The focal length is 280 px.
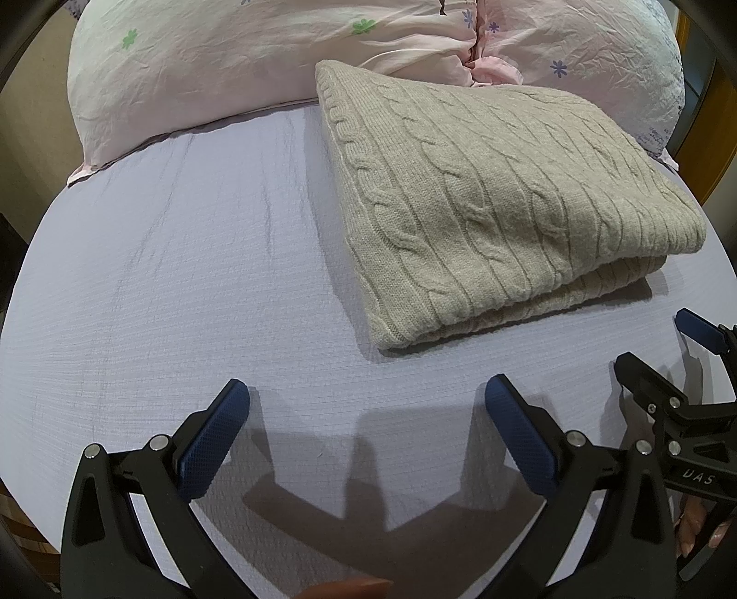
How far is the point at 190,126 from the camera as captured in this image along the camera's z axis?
231 millimetres

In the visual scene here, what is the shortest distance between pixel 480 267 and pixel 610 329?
115 millimetres

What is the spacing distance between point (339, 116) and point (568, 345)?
17.4cm

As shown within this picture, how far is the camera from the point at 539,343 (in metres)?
0.13

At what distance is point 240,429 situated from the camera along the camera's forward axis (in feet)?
0.37

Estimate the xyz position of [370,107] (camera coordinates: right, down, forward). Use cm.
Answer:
(0.3, -10.3, 12.2)

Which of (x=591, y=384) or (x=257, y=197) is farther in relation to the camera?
(x=257, y=197)

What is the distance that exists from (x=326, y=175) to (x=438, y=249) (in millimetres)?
118

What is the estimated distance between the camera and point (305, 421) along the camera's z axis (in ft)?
0.38

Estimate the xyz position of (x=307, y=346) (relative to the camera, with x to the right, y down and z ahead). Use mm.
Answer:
(-27, 18, 133)

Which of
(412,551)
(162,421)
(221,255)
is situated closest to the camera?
(412,551)

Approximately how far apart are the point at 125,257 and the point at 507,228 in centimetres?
25.0

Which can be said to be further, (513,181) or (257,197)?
(257,197)

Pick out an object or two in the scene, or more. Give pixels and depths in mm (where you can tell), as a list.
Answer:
- lavender bed sheet [184,277]: 152 mm
- beige cable-knit sweater [502,203]

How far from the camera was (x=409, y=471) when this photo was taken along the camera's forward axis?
0.351ft

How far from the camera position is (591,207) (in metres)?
0.09

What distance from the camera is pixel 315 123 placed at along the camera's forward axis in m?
0.23

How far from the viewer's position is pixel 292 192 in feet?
0.59
